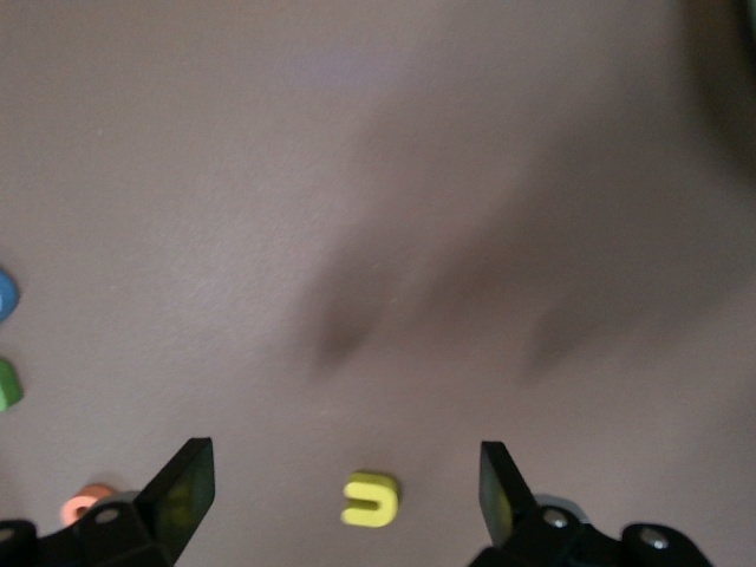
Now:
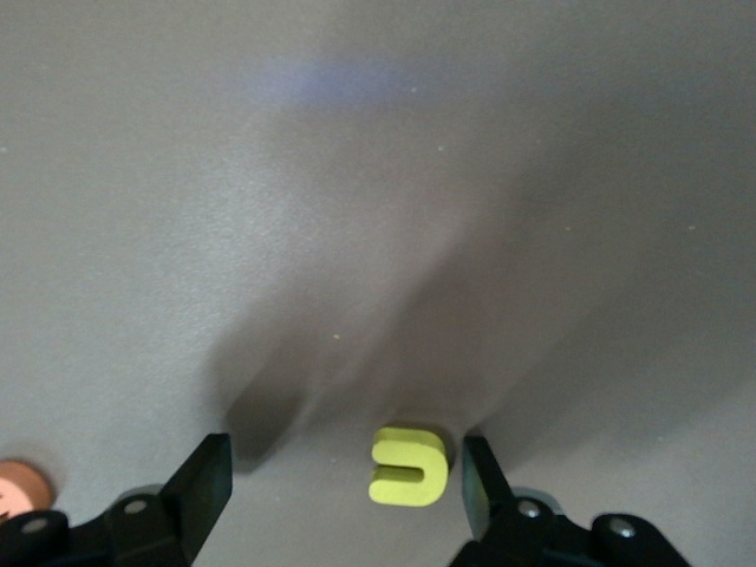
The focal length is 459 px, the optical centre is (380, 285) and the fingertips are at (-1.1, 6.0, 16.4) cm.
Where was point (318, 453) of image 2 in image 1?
[302, 482]
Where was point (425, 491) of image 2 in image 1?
[380, 517]
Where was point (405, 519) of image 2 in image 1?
[365, 536]
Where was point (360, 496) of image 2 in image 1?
[334, 519]
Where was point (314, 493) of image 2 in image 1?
[298, 515]
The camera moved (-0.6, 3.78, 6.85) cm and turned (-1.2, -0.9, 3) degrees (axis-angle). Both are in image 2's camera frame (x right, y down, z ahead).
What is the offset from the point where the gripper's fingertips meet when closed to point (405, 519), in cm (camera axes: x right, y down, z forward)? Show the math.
Same point in image 1: (365, 536)
Lens distortion: small
Corrected for the turn = (365, 536) rotated by (1.2, 0.9, -3) degrees = (385, 524)
Parallax in x = 385 - 405 = -20 px
Pixels from centre = 385 - 380 = 5 px
Depth = (focal length · move right - pixels from centre · move ahead) / parallax = (459 · (-0.6) - 5 · 6.85) / (-20) = (-275.4 - 34.25) / (-20) = -309.65 / (-20) = 15.5 cm
Right of the camera = (x - centre x) · depth / focal length = (405 - 380) · 15.5 / 459 = 0.8 cm
Down from the camera = (y - centre y) · depth / focal length = (519 - 285) · 15.5 / 459 = 7.9 cm
Offset = (right, down, depth) - fingertips = (0.8, 7.9, 15.5) - (-1.1, 6.0, 16.4) = (1.9, 1.9, -0.9) cm
Between the fingers? no
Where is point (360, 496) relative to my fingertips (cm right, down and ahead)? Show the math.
Same point in image 1: (334, 519)
Lens distortion: small
Corrected for the turn = (334, 519) rotated by (1.2, 0.9, -3) degrees = (354, 509)
Parallax in y = 509 - 496 = 13 px
Pixels from centre = 509 - 285 = 224 px
Depth = (focal length · move down - pixels from centre · move ahead) / parallax = (459 · 3.78 - 224 · 6.85) / 13 = (1735.02 - 1534.4) / 13 = 200.62 / 13 = 15.4 cm
Right of the camera = (x - centre x) · depth / focal length = (360 - 380) · 15.4 / 459 = -0.7 cm
Down from the camera = (y - centre y) · depth / focal length = (496 - 285) · 15.4 / 459 = 7.1 cm
Offset = (right, down, depth) - fingertips = (-0.7, 7.1, 15.4) - (-1.1, 6.0, 16.4) = (0.4, 1.1, -1.0) cm
Between the fingers? maybe
